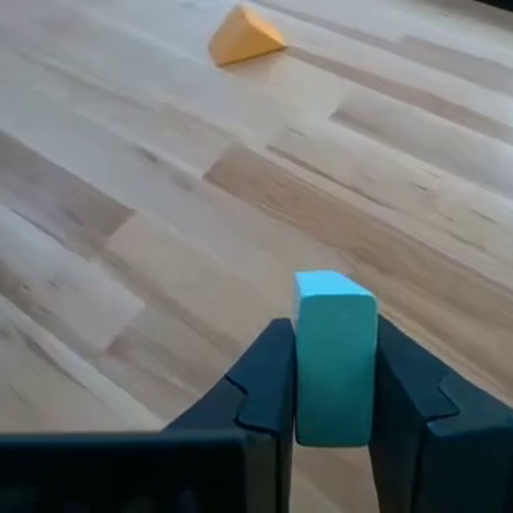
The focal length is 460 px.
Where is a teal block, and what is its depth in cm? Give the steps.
Location: (334, 355)
Edges: (297, 359), (375, 359)
Span in pixels = 375 − 297 = 78 px
Actual span ≈ 1.4 cm
Distance = focal length × actual span / span in pixels = 460 × 1.4 / 78 = 8.3 cm
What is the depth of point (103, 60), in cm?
37.6
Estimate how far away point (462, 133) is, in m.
0.322
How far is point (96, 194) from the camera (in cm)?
30.8
